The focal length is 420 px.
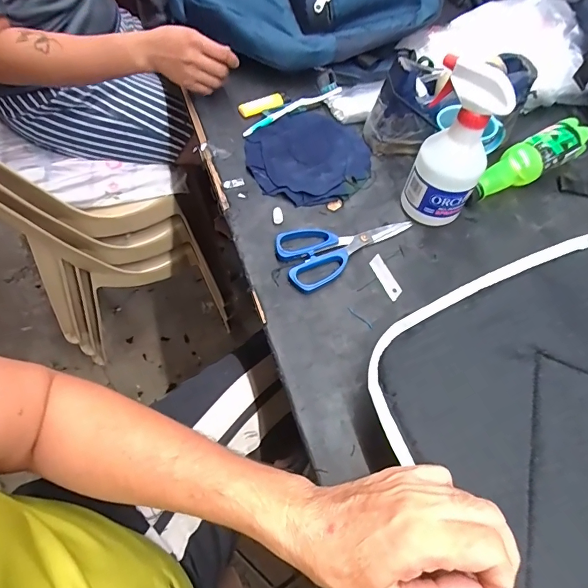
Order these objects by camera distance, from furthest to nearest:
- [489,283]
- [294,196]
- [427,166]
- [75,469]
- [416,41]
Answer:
[416,41] > [294,196] > [427,166] > [489,283] > [75,469]

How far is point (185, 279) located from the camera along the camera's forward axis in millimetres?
1390

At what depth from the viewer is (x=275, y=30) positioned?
648 millimetres

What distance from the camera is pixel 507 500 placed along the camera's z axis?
322mm

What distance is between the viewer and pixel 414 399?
36.7cm

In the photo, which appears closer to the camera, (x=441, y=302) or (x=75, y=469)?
(x=75, y=469)

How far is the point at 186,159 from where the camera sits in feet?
2.667

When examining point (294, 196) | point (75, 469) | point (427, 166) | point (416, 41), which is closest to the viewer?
point (75, 469)

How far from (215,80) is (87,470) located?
0.537 meters

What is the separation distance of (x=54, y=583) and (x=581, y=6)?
3.321 ft

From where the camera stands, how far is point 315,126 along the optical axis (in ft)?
2.064

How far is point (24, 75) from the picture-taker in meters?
0.610

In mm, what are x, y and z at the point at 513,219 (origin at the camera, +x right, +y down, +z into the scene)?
(298, -102, 570)

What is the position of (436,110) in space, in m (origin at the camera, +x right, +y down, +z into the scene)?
(0.188, -0.241, 0.553)

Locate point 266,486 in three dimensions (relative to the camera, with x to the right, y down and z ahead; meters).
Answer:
(-0.021, 0.144, 0.314)

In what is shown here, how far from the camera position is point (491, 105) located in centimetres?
42.5

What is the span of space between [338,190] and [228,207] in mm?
149

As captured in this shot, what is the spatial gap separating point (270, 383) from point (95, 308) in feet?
2.298

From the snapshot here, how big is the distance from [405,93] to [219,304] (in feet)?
2.566

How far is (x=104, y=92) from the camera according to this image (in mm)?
725

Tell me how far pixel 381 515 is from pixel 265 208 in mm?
383

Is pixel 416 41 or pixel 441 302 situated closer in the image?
pixel 441 302

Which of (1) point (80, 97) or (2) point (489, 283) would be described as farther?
(1) point (80, 97)
